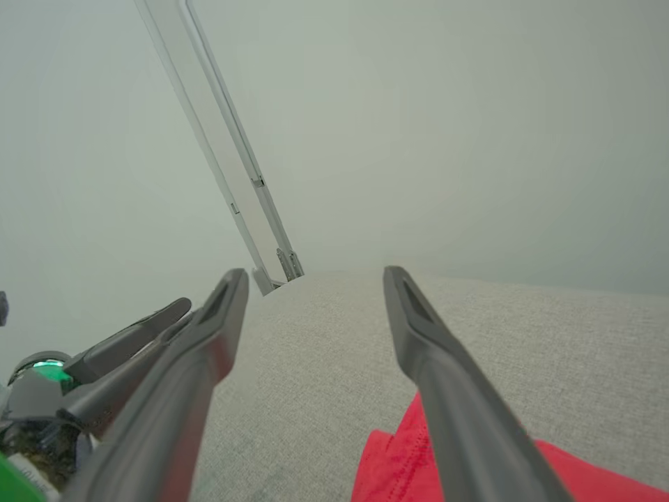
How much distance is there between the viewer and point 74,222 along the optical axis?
684 mm

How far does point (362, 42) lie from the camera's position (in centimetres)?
63.9

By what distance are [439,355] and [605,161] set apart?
58.4cm

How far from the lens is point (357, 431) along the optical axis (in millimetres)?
265

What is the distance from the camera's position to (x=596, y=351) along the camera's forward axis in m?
0.268

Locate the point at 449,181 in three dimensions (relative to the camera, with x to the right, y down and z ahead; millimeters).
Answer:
(218, -132, 678)

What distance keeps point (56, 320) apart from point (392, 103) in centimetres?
82.0

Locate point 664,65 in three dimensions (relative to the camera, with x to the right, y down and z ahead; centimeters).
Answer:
(39.7, -22.4, 42.6)

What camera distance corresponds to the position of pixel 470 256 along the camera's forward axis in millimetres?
730

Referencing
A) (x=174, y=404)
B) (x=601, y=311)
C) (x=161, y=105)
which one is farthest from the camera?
(x=161, y=105)

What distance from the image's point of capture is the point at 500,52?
52.9cm

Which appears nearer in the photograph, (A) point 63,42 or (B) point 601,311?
(B) point 601,311

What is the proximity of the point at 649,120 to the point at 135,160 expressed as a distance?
0.917 metres

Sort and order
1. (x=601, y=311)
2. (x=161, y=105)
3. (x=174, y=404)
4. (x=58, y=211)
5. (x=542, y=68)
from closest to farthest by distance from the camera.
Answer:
(x=174, y=404), (x=601, y=311), (x=542, y=68), (x=58, y=211), (x=161, y=105)

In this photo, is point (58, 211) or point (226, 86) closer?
point (58, 211)

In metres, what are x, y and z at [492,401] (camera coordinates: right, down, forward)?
(0.030, 0.029, 0.068)

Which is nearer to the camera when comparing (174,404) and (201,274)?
(174,404)

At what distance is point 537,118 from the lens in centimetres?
53.9

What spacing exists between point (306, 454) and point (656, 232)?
22.38 inches

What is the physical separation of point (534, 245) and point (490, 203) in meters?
0.103

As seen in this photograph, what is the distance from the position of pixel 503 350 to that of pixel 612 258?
409 mm

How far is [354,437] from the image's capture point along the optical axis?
0.262 m

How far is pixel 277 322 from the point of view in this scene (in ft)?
1.567
